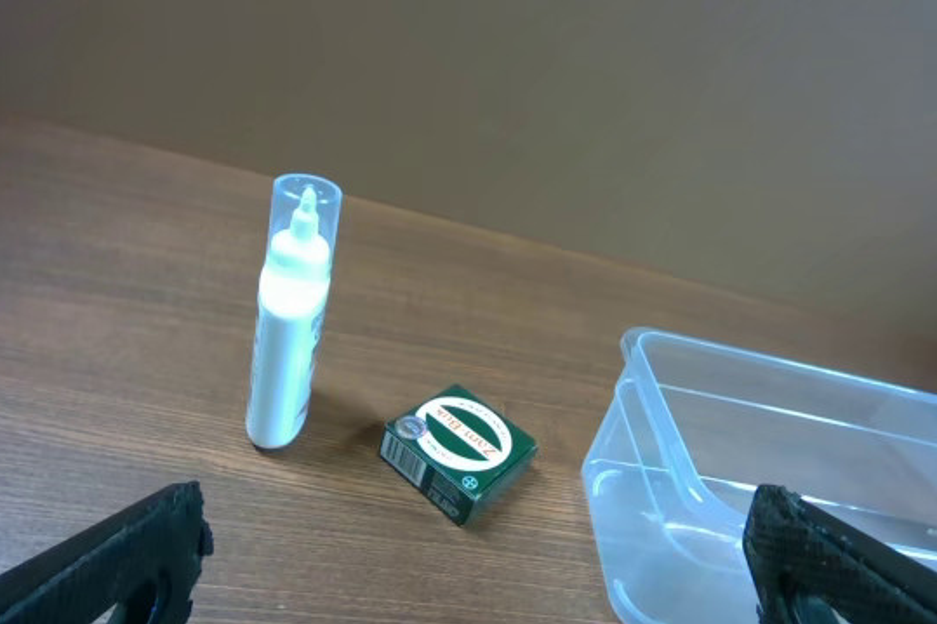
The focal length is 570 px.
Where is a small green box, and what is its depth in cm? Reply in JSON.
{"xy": [456, 449], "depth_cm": 29.8}
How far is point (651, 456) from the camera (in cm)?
26.2
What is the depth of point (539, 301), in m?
0.516
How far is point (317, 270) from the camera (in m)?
0.257
